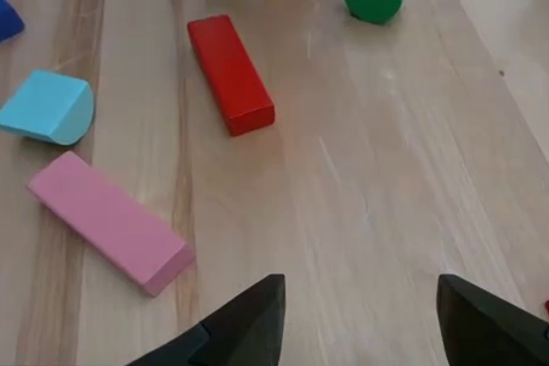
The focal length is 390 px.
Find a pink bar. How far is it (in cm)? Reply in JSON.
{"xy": [129, 235], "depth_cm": 15.8}
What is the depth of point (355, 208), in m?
0.19
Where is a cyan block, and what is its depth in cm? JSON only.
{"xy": [47, 111], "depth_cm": 17.9}
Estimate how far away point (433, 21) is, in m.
0.26
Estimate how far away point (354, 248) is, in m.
0.18
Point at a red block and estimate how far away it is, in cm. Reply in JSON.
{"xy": [237, 85], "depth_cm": 20.0}
